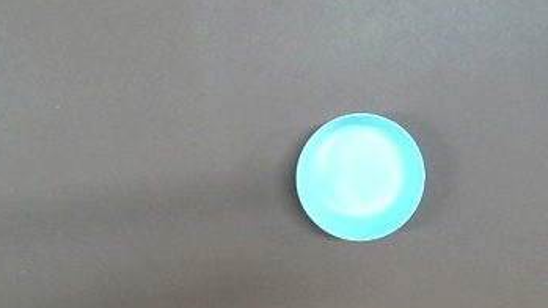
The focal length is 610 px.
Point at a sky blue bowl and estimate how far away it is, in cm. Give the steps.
Location: (360, 178)
Opposite edges: (295, 177), (426, 177)
Size in pixels = 426 − 295 = 131 px
Actual size ≈ 12.5 cm
Depth = focal length × actual size ÷ size in pixels = 610 × 12.5 ÷ 131 = 58.2 cm
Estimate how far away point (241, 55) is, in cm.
58.3
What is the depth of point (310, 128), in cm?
59.9
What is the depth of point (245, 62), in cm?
58.4
